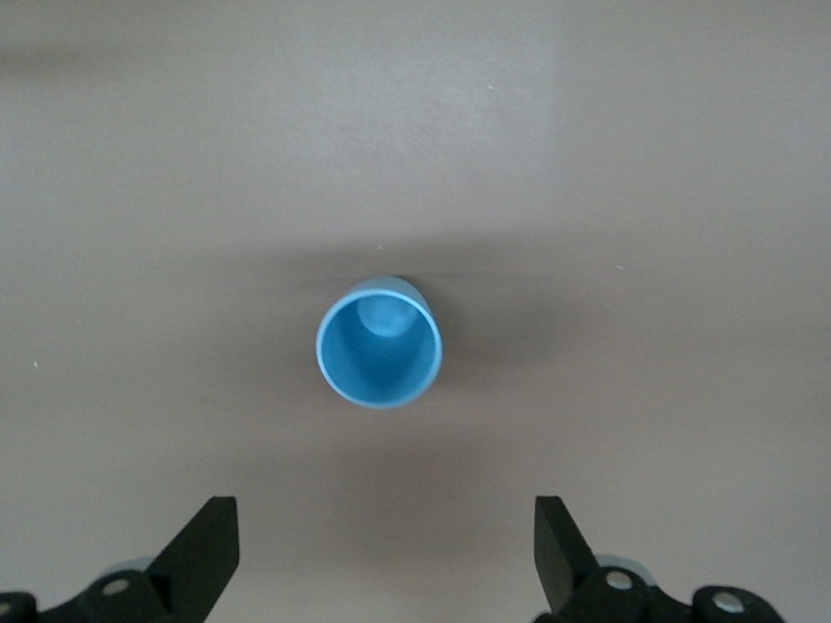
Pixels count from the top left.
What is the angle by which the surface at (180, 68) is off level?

0°

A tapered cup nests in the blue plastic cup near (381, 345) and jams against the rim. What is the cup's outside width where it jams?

7.4 cm

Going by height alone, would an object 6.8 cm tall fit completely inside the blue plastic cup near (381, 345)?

Yes

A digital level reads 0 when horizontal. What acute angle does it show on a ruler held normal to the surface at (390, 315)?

89°

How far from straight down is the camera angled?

16°

